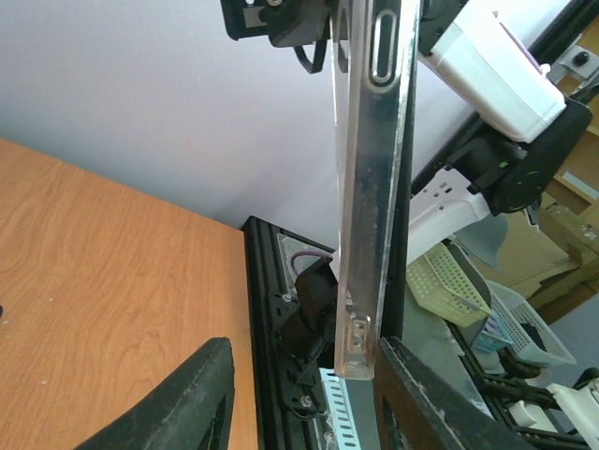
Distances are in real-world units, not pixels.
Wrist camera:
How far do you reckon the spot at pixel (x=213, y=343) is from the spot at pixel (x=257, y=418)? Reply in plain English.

The real-world distance between the spot at pixel (x=213, y=343) and the spot at pixel (x=257, y=418) is approximately 40.5 cm.

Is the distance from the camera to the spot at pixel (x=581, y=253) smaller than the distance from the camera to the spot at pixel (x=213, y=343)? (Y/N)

N

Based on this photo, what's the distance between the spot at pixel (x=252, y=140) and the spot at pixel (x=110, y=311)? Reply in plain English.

The segment joining the spot at pixel (x=252, y=140) and the spot at pixel (x=110, y=311) has a length of 38.0 cm.

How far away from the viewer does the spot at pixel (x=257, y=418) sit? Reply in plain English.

In this image, the depth of the spot at pixel (x=257, y=418) is roughly 43.6 cm.

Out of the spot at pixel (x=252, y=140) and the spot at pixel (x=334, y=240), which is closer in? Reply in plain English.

Between the spot at pixel (x=252, y=140) and the spot at pixel (x=334, y=240), the one closer to the camera is the spot at pixel (x=252, y=140).

